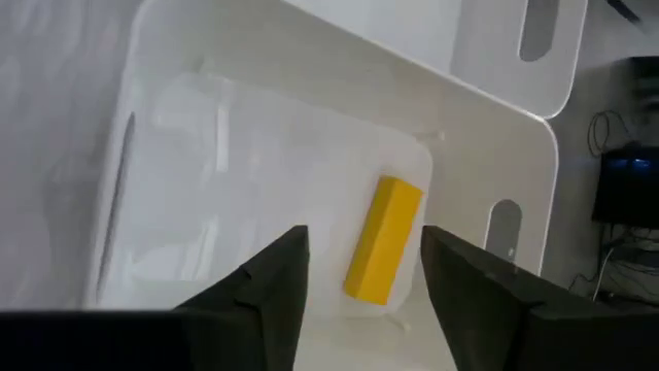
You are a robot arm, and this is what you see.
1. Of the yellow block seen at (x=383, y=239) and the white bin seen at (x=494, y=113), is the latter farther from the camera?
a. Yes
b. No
b
